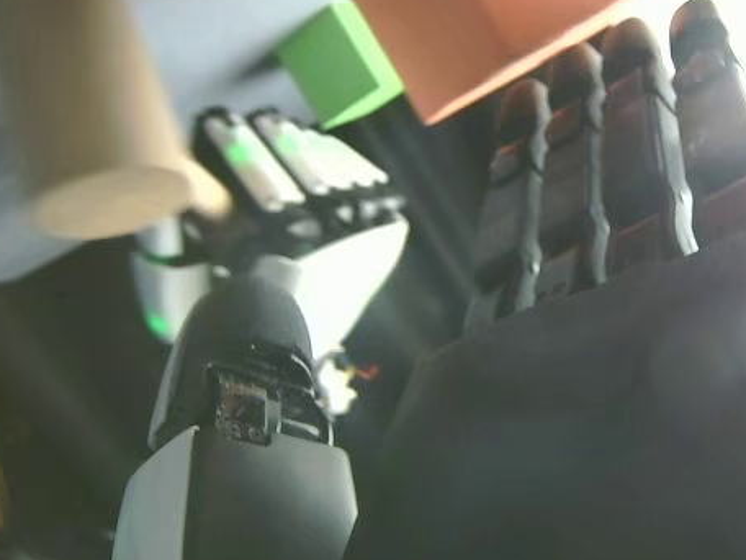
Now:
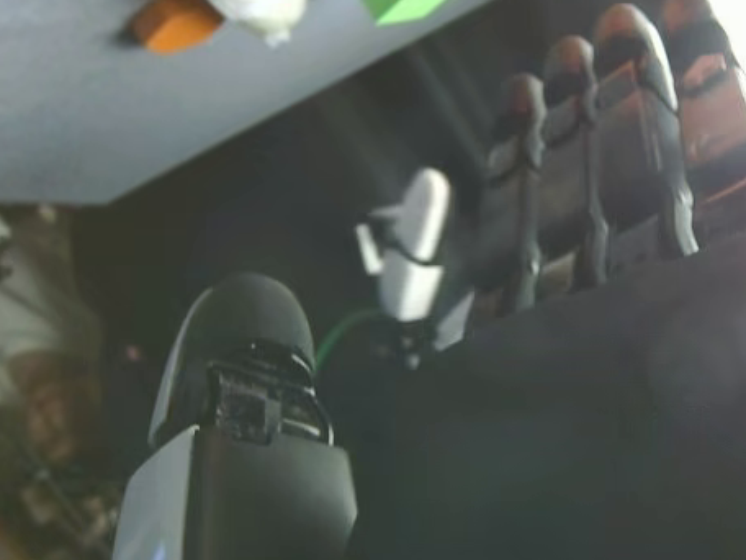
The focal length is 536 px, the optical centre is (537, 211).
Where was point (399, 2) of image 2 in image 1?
[348, 108]
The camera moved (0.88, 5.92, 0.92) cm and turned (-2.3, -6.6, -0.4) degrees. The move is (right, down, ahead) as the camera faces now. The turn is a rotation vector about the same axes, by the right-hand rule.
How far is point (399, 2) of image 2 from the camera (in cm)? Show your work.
In image 1: (348, 108)
Lens distortion: small
Corrected for the turn = (348, 108) rotated by (2.3, 6.6, 0.4) degrees = (414, 88)
Disparity in y = 88 - 2 = 86 px
Pixels from centre = 88 - 211 = -123 px
Depth = (focal length · move down - pixels from centre · move ahead) / disparity = (536 · 5.92 - (-123) · 0.92) / 86 = (3173.12 - (-113.16)) / 86 = 3286.28 / 86 = 38.2 cm
